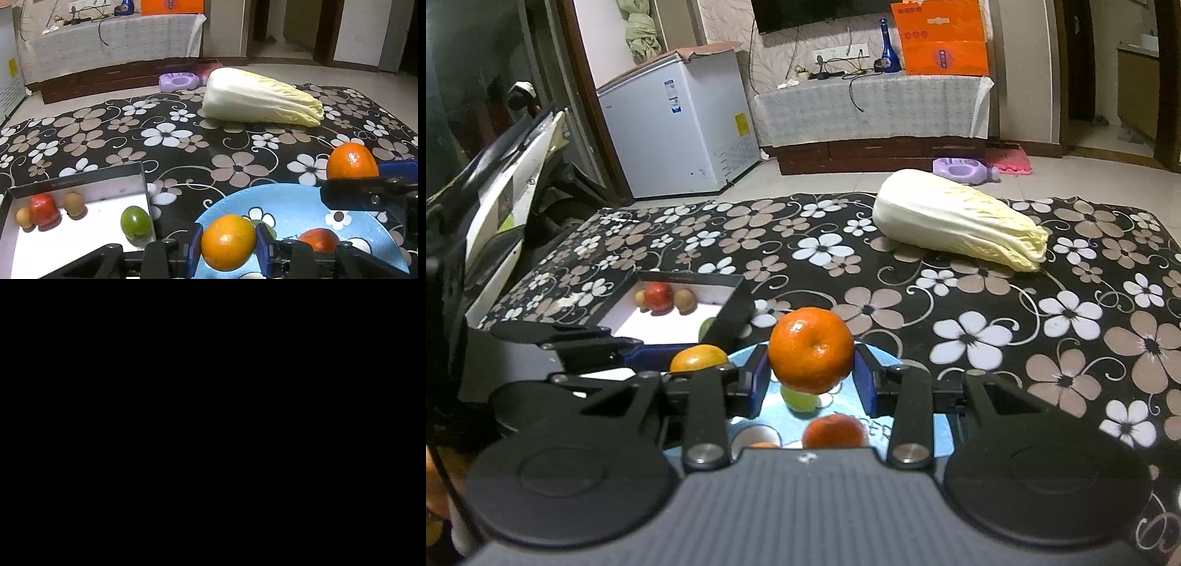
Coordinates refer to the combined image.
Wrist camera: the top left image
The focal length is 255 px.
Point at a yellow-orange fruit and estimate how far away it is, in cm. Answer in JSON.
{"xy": [228, 242], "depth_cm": 13.0}
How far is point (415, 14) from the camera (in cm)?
234.6
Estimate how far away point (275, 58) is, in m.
2.397
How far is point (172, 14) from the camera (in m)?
1.350
